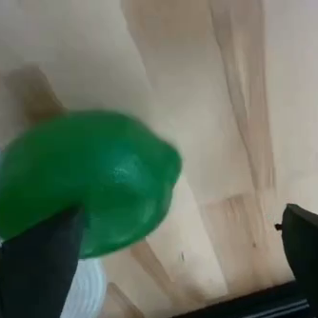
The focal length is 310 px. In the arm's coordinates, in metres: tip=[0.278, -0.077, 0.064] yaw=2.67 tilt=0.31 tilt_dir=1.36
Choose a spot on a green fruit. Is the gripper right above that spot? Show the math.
Green fruit: at (83, 176)
Going straight down, the gripper lands at: (168, 118)
Offset right in the image ≈ -0.039 m
Offset up in the image ≈ 0.006 m (as if seen from straight overhead; perspective puts the point's pixel below the landing spot)
Image right, in the arm's axes = (cos(yaw), sin(yaw)) = (cos(2.67), sin(2.67)) = (-0.891, 0.454)
Image up, in the arm's axes = (-sin(yaw), cos(yaw)) = (-0.454, -0.891)
Move = offset right × image right + offset up × image up = -0.039 × (-0.891, 0.454) + 0.006 × (-0.454, -0.891) = (0.032, -0.023) m
Goal = tip + move = (0.278, -0.077) + (0.032, -0.023) = (0.310, -0.100) m
Length of the move = √(0.032² + (-0.023)²) = 0.039 m
Lined up (within 0.02 m)? 0.039 ≥ 0.02, so no
